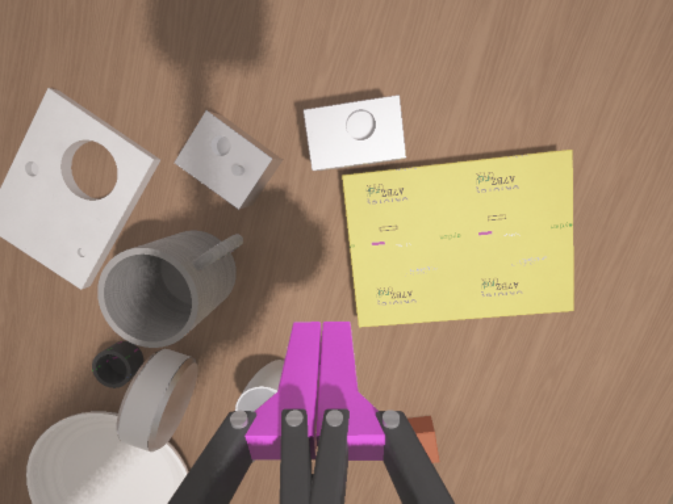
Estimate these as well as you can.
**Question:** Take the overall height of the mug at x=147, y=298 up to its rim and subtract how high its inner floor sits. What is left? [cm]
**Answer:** 8.7 cm

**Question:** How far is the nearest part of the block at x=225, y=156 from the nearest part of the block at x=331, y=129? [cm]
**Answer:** 3.4 cm

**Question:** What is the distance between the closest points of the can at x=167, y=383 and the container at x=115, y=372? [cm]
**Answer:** 2.2 cm

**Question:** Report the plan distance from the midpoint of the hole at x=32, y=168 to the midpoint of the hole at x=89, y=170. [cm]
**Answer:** 5.5 cm

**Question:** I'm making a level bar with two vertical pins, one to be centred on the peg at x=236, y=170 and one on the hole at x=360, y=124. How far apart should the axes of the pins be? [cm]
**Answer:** 10.2 cm

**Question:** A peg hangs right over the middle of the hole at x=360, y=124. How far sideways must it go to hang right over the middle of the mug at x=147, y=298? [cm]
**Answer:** 20.1 cm

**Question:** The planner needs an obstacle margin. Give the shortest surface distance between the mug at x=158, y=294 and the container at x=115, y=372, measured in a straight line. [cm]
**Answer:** 6.5 cm

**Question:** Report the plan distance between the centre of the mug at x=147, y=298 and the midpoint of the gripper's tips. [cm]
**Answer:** 15.4 cm

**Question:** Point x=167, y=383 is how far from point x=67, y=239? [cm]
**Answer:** 16.9 cm

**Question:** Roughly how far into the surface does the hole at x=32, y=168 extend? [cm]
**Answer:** 0.7 cm

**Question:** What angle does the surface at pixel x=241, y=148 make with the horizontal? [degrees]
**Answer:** 1°

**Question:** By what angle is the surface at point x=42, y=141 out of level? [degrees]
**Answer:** 0°

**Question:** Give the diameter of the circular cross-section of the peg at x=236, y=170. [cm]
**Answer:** 0.8 cm

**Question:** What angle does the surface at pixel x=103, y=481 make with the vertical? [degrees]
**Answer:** 90°

